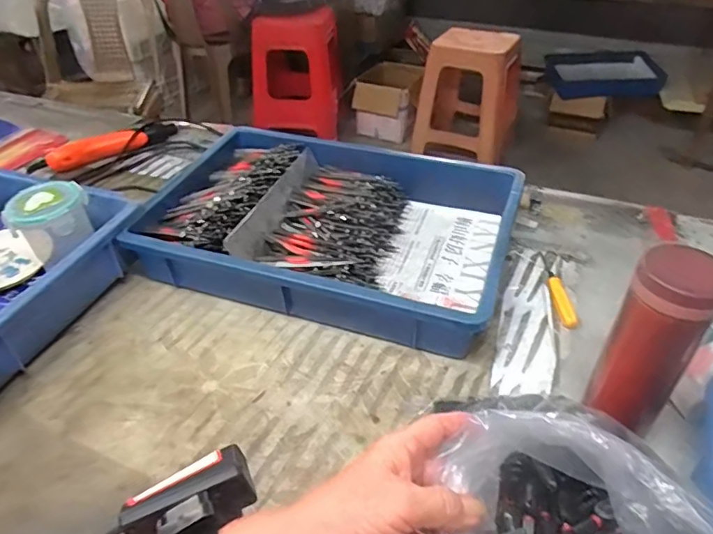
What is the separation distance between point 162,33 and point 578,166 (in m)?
1.798

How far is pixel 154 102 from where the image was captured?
1632mm

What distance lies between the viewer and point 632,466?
0.300 meters

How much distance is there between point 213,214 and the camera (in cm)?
59.9

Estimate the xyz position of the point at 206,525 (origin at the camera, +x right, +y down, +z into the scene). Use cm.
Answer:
(-8.0, 13.8, 27.8)

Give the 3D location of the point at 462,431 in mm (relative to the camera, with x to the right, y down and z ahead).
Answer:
(65, 101, 322)

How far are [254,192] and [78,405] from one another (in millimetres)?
305

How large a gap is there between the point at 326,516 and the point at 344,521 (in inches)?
0.40

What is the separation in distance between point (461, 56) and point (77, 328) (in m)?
1.613

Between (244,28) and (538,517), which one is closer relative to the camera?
(538,517)

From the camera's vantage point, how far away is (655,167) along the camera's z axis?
7.002ft

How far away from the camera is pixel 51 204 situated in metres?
0.575

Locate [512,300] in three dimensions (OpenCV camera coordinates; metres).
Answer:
(0.181, 0.039, 0.608)

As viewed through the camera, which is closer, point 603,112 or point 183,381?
point 183,381

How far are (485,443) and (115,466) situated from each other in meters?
0.328

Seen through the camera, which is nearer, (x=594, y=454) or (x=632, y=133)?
(x=594, y=454)

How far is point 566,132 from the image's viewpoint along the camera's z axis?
220.2 cm

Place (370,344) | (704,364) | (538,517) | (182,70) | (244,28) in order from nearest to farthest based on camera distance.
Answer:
(538,517), (704,364), (370,344), (244,28), (182,70)

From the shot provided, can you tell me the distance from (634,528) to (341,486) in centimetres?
17.2

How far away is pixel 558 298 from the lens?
59.1cm

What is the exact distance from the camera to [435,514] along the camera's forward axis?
0.908ft

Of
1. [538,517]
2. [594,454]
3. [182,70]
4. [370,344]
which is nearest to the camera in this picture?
[594,454]

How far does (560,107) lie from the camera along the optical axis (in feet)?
7.141
